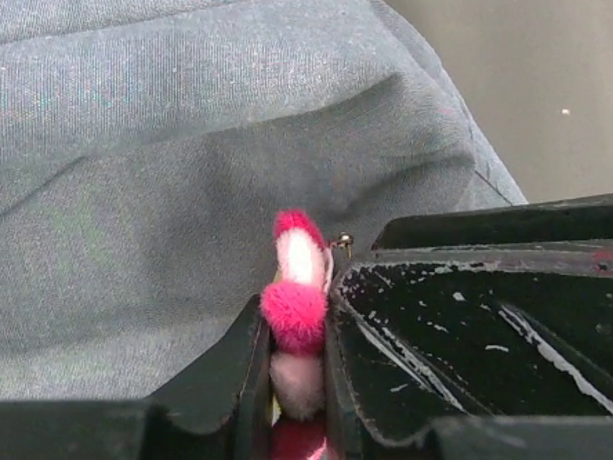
<question>How far back from the lens is the brooch at (296, 305), in cm? Round it.</question>
<answer>Looks like 12 cm.</answer>
<question>Give me the depth of the point at (394, 50). Measure in cm. Round it.</question>
<answer>Somewhere near 15 cm.</answer>
<question>Tell me the distance from the viewpoint to the point at (569, 290). Measure in cm. Round it.</question>
<answer>Roughly 9 cm from the viewpoint.</answer>
